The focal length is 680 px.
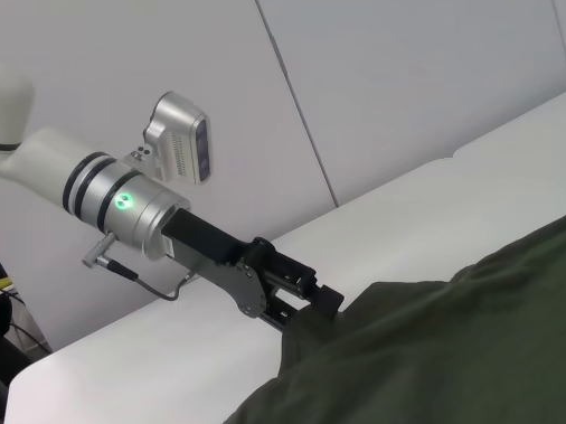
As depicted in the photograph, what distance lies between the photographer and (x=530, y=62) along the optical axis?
903 millimetres

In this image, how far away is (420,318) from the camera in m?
0.513

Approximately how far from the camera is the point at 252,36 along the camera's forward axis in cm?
79.6

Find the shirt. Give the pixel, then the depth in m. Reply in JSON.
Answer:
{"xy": [502, 369], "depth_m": 0.426}

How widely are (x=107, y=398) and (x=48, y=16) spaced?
398 millimetres

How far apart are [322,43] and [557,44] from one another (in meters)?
0.332

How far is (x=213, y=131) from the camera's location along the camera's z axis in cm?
81.2

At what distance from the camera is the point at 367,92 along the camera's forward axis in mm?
854

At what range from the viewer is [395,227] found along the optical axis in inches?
28.26

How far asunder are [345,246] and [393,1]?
1.050 ft

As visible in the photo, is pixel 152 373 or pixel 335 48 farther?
pixel 335 48

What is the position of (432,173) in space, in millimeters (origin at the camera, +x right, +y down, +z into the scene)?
(184, -47, 829)

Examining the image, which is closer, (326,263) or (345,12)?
(326,263)

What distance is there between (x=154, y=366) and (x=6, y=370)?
1.432 metres

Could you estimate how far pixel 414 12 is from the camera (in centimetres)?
84.2

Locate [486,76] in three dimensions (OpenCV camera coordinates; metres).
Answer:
(0.269, -0.179, 0.893)

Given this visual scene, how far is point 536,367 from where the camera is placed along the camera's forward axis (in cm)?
41.5

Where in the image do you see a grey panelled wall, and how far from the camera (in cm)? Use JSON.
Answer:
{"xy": [390, 56], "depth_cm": 85.0}

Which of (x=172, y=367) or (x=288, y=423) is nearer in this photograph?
(x=288, y=423)
